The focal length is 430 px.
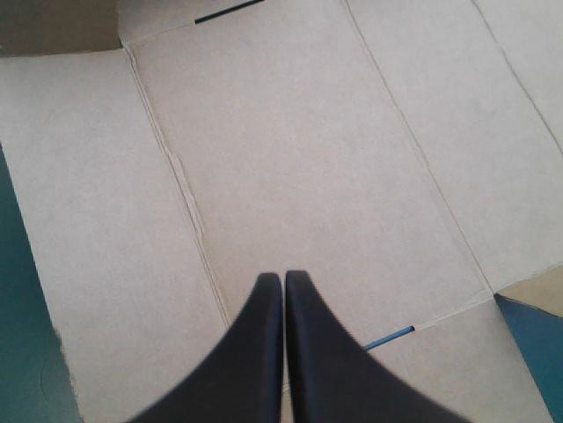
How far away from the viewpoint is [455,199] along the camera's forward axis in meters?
0.329

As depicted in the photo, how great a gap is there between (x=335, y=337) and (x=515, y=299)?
26.7 centimetres

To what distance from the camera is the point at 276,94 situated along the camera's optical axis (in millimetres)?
345

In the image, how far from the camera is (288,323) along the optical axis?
0.095m

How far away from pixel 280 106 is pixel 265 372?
0.288 metres

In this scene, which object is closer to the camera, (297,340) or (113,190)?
(297,340)

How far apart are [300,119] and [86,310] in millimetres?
209

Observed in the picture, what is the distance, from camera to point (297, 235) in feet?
1.055

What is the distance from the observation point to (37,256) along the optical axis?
31.5cm

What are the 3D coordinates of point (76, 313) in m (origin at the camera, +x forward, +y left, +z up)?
(0.307, 0.141, -0.086)

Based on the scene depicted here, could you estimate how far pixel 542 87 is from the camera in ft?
1.142

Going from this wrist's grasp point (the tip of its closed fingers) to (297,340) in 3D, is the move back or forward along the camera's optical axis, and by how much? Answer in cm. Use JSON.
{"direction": "back", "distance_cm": 3.7}

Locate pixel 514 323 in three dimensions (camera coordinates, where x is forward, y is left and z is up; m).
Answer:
(0.304, -0.163, -0.093)

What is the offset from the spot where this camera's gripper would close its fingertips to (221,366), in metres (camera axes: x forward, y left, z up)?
(-0.046, 0.011, 0.002)

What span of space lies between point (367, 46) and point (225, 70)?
116 millimetres

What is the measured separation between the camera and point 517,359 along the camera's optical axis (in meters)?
0.306

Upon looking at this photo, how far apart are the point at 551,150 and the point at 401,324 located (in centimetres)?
17.7

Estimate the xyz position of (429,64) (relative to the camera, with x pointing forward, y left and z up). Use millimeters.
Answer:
(351, -122, 100)

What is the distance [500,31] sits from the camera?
358 mm

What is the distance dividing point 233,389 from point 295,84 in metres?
0.304

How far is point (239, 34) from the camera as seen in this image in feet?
1.163

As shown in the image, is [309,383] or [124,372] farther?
[124,372]

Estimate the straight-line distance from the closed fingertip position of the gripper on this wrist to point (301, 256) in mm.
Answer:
200

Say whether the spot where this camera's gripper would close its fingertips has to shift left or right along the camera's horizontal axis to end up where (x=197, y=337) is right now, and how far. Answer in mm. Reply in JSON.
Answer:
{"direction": "left", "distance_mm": 58}
